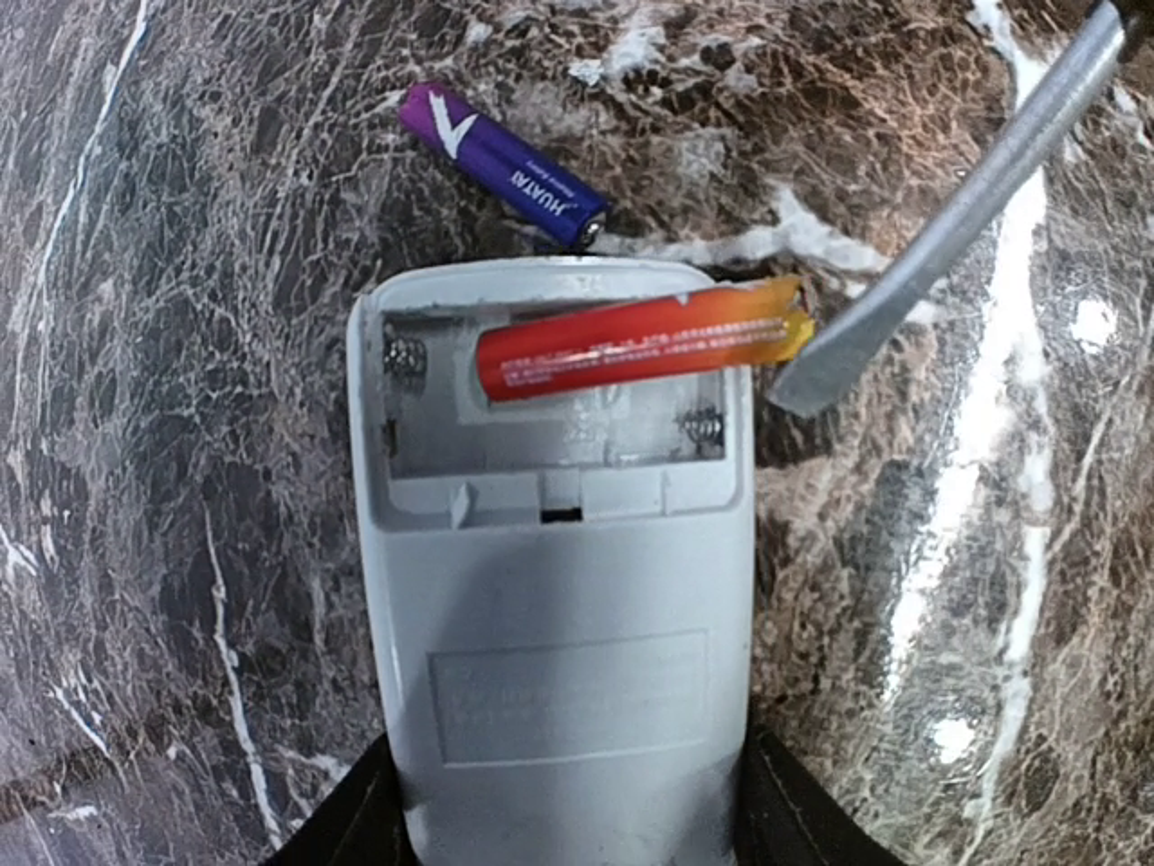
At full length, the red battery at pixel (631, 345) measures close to 4.3cm.
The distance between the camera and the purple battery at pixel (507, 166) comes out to 9.0cm.
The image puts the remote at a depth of 7.8cm.
